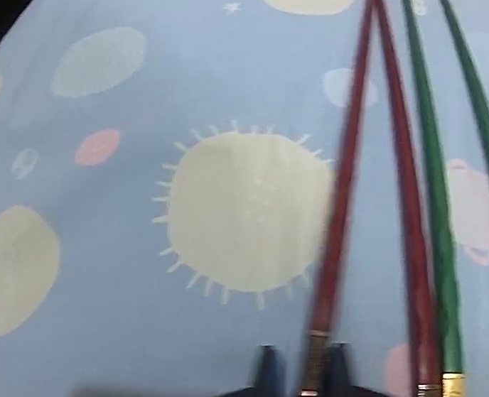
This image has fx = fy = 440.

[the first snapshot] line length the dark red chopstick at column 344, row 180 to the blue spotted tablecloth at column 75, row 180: 10.0 centimetres
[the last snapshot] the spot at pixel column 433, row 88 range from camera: 17.8 centimetres
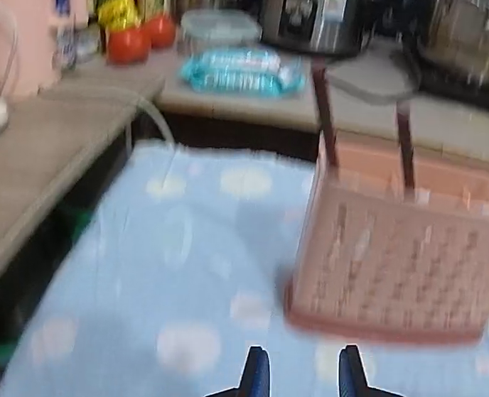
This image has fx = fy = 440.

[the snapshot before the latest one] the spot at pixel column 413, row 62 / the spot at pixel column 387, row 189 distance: 7.5 centimetres
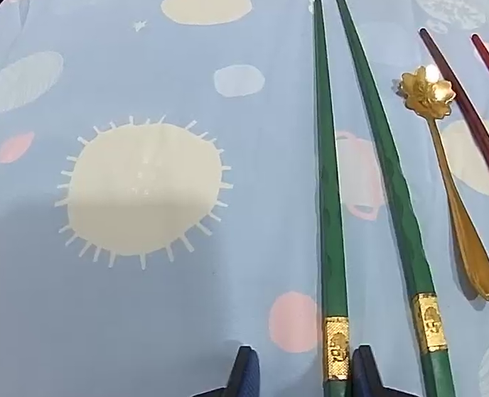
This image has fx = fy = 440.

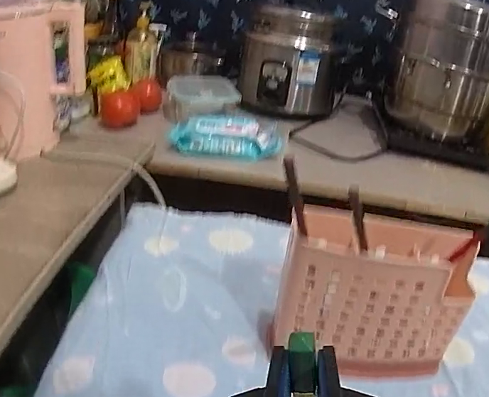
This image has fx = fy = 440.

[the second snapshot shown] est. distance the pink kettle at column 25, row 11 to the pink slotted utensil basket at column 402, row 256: 58.1 centimetres
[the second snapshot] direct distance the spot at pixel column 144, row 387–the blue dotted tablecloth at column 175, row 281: 10.6 centimetres
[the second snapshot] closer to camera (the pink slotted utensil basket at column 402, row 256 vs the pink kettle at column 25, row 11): The pink slotted utensil basket
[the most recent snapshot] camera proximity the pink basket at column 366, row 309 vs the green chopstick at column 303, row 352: The green chopstick
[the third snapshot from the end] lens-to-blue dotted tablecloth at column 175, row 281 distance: 37.2 centimetres
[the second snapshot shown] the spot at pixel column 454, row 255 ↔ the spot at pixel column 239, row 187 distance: 27.0 centimetres
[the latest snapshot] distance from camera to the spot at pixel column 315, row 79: 95.5 centimetres
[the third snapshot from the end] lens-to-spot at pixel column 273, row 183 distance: 51.2 centimetres
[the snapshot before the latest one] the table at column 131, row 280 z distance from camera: 13.7 centimetres
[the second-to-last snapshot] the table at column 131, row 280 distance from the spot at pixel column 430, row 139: 13.4 centimetres
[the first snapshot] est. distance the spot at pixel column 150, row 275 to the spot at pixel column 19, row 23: 18.7 centimetres
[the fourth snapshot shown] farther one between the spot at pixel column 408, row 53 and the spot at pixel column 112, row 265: The spot at pixel column 408, row 53
